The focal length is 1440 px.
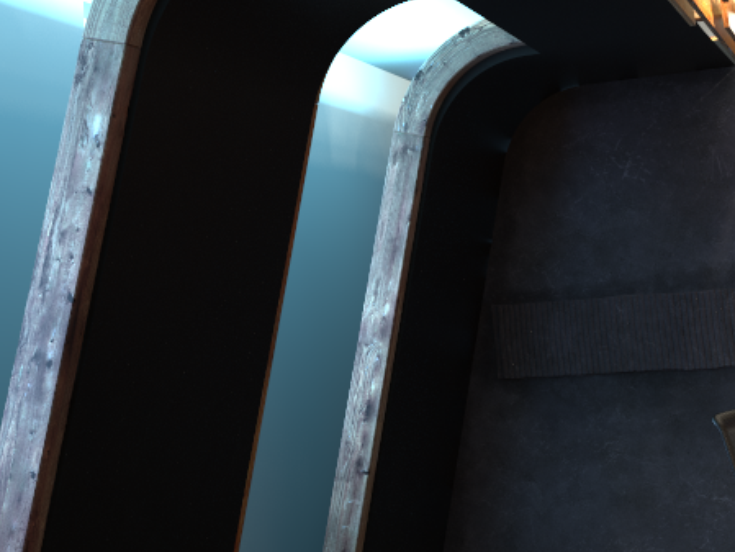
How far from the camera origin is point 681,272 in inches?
357

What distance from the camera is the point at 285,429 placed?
8.83m

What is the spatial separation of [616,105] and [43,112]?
4.10 m

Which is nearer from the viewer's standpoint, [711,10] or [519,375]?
[711,10]

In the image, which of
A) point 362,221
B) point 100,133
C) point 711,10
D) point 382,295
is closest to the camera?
point 100,133

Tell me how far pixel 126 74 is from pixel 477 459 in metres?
5.21

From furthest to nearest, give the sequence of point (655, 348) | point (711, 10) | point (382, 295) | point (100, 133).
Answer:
point (655, 348) > point (382, 295) > point (711, 10) > point (100, 133)

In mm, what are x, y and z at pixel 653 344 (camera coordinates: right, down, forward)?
(1731, 391, 9118)

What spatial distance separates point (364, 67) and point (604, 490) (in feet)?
11.2

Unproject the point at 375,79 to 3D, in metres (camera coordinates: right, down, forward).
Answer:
(0.07, -1.46, 10.88)

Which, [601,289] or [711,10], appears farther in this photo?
[601,289]

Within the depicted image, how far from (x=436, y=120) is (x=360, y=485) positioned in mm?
1956

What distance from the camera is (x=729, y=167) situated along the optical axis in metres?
8.97

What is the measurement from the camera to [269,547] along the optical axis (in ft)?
27.9

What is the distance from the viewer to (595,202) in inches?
364

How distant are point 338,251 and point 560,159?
64.2 inches

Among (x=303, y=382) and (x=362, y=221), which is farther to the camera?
(x=362, y=221)

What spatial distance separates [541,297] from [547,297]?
0.14ft

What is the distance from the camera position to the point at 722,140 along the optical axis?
29.5 ft

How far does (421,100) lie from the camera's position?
791 cm

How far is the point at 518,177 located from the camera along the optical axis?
9.42m

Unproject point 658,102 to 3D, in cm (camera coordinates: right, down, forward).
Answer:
(184, -108, 911)

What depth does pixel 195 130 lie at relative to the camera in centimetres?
535
